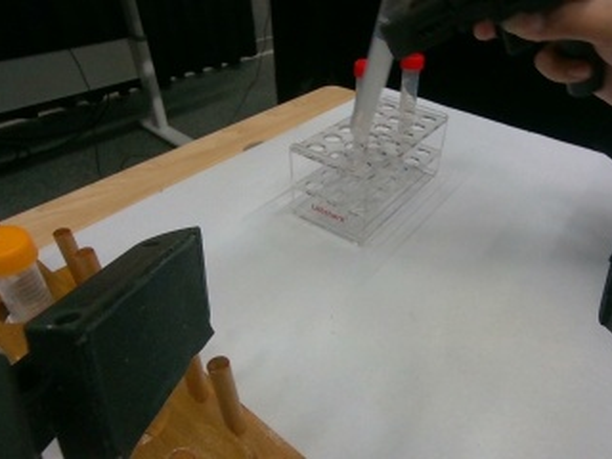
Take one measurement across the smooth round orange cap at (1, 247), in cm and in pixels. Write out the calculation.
Actual size ≈ 2.1 cm
Edge pixels: (1, 226), (1, 276)
Size in pixels = 276 − 226 = 50 px
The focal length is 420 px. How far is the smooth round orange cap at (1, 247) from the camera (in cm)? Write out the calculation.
Distance = focal length × actual size / size in pixels = 420 × 2.1 / 50 = 17.6 cm
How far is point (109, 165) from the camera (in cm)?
157.1
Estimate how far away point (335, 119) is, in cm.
57.6
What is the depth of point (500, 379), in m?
0.275
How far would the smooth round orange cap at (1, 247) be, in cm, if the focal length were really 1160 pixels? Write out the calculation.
Distance = focal length × actual size / size in pixels = 1160 × 2.1 / 50 = 48.7 cm
